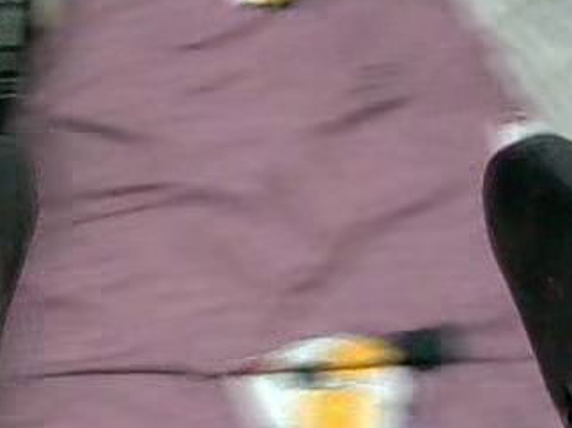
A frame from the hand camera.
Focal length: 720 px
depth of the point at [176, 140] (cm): 57
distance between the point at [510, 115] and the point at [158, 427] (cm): 44
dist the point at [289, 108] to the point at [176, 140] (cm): 11
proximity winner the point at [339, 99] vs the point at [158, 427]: point at [158, 427]
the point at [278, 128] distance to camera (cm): 60
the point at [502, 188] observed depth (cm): 10
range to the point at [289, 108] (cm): 62
